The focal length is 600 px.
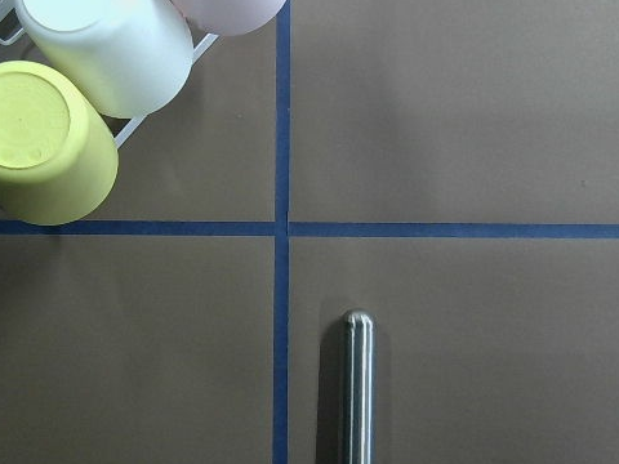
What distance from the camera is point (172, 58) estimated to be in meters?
0.309

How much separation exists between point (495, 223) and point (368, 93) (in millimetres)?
124

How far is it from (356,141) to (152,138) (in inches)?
5.56

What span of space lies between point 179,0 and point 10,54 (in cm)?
16.7

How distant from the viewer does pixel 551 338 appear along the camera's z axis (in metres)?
0.411

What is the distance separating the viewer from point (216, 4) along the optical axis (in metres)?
0.305

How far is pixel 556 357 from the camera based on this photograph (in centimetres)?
41.0

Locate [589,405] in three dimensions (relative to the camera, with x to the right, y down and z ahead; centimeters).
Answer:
(18.4, 11.4, 40.9)

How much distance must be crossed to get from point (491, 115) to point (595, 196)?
0.088 m

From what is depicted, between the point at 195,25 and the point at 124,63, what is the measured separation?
0.241 feet

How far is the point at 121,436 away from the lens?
398mm

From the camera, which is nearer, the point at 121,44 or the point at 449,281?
the point at 121,44

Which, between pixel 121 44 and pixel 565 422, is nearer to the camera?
pixel 121 44

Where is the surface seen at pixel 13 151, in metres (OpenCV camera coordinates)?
(-0.127, -0.035, 0.251)

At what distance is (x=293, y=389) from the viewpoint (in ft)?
1.324

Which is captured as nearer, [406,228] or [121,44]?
[121,44]

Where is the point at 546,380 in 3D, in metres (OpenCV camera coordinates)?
(0.156, 0.098, 0.409)

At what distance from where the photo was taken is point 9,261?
402mm

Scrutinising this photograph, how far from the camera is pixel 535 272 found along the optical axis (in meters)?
0.413

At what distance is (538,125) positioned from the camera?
418 mm
